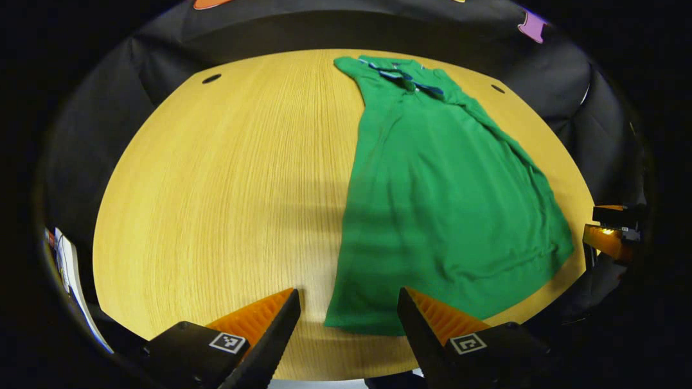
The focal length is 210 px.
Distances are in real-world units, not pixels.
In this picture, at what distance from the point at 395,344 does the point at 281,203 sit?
0.627ft

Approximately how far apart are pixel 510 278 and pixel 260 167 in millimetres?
322

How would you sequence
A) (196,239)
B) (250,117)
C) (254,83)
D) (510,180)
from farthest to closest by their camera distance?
(254,83) → (250,117) → (510,180) → (196,239)

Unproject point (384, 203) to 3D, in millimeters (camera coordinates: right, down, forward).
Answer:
(38, 10, 199)

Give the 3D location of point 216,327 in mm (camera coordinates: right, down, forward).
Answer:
(-70, 77, 69)

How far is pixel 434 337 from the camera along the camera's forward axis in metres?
0.069

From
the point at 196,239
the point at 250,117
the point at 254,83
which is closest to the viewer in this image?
the point at 196,239

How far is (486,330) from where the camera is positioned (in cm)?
5.7

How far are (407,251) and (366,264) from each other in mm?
40

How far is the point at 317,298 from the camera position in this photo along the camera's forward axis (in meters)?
0.156

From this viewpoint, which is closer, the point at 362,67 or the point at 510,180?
the point at 510,180

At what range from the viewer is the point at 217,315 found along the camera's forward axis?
13.7cm

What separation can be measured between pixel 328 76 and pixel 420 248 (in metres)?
0.380

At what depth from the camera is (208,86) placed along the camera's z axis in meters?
0.341

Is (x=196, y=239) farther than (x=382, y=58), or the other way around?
(x=382, y=58)

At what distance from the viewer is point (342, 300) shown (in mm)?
153

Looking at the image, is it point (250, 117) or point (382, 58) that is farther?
point (382, 58)

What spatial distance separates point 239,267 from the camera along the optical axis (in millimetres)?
165

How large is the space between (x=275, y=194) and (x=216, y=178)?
0.088m

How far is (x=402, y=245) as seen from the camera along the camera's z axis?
6.96 inches

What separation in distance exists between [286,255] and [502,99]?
2.137 feet

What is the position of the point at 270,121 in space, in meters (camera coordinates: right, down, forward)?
(-0.109, -0.122, 0.267)

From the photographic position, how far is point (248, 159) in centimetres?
22.9
